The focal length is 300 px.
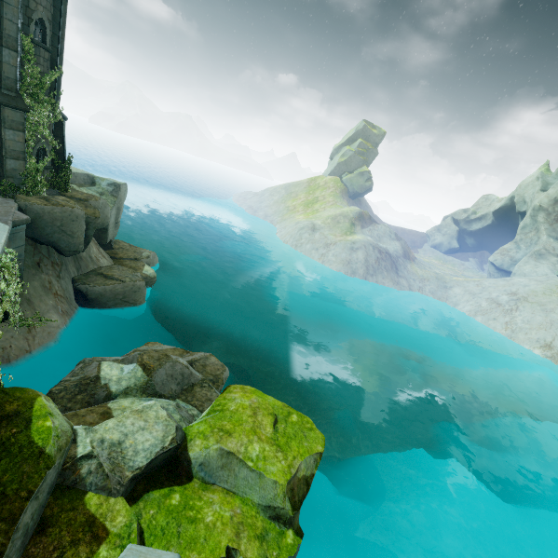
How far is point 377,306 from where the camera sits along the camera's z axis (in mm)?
36877

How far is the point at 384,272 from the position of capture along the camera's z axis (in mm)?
42406

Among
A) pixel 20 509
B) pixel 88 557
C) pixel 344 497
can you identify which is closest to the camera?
pixel 20 509

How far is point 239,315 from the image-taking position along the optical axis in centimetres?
3504

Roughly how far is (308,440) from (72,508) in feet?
18.9

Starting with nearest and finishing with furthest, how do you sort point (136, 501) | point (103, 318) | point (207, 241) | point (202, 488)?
point (136, 501), point (202, 488), point (103, 318), point (207, 241)

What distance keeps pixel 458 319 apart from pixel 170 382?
134 ft

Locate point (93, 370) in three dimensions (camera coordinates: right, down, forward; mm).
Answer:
(-6427, 3146, 10257)

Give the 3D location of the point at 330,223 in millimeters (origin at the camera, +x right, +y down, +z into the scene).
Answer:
(8249, -9118, 48249)

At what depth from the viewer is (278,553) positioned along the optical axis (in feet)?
22.1

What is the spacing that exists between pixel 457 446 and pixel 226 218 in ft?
169

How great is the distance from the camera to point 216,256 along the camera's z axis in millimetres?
45211

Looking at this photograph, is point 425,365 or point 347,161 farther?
point 347,161

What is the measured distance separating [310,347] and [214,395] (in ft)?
69.4

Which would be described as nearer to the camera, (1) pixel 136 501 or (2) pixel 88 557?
(2) pixel 88 557

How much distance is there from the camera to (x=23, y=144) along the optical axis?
12.9 metres

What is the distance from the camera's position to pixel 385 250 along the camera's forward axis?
4523 cm

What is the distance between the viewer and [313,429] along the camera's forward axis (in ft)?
30.3

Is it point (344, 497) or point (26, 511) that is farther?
point (344, 497)

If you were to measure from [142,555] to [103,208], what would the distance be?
1862 centimetres

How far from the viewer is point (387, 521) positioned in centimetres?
1196

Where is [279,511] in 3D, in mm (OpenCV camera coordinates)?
(15, 5561, 7258)

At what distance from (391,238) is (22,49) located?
47.9 m
